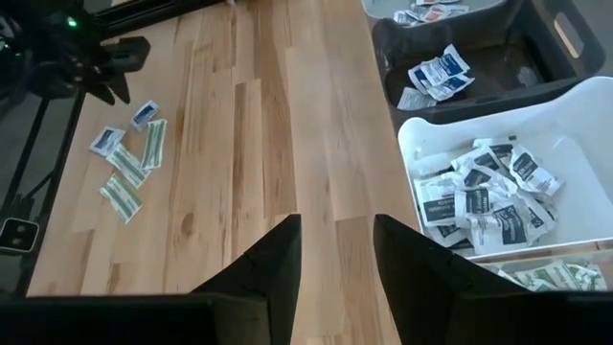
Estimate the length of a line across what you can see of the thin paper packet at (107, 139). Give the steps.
Physical size ~ 5.1 cm
Endpoints: (97, 153), (117, 128)
Apparent size = sqrt((117 - 97)**2 + (153 - 128)**2) = 32 px
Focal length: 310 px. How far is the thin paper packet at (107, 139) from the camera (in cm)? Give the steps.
Depth = focal length * physical size / apparent size = 310 * 5.1 / 32 = 49.4 cm
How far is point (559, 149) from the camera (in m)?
0.33
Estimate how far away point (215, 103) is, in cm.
49.1
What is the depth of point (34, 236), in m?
0.46
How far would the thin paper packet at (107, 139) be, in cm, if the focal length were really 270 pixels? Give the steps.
Depth = focal length * physical size / apparent size = 270 * 5.1 / 32 = 43.0 cm
